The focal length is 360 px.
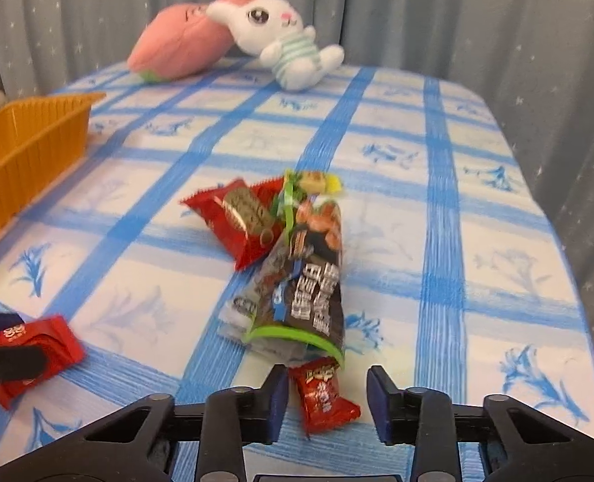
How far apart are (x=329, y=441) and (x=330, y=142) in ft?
0.957

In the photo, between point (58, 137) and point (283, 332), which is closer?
point (283, 332)

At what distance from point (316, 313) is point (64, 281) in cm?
18.4

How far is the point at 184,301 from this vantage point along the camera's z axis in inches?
8.45

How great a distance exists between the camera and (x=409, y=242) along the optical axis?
257mm

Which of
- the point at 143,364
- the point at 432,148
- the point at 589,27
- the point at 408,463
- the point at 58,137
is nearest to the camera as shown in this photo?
the point at 408,463

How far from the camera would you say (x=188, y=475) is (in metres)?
0.123

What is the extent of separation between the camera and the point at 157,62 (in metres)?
0.491

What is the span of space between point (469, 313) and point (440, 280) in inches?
1.24

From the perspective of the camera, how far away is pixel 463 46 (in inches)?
24.47

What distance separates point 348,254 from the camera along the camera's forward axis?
24.7 cm

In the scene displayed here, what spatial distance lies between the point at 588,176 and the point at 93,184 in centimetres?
101.9

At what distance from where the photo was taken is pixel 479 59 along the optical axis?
625 millimetres

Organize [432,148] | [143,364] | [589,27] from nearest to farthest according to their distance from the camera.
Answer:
[143,364]
[432,148]
[589,27]

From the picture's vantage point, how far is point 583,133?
0.640 m

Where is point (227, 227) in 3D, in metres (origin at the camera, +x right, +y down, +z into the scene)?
(-0.044, -0.009, 0.232)

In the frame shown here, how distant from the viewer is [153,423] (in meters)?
0.071

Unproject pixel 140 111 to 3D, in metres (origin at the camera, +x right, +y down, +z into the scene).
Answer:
(-0.215, -0.181, 0.455)

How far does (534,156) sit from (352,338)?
0.725m

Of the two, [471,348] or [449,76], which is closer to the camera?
[471,348]

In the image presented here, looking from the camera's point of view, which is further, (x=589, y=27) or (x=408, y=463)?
(x=589, y=27)

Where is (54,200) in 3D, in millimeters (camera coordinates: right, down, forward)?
(-235, -46, 304)

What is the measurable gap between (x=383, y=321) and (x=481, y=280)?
0.271 ft
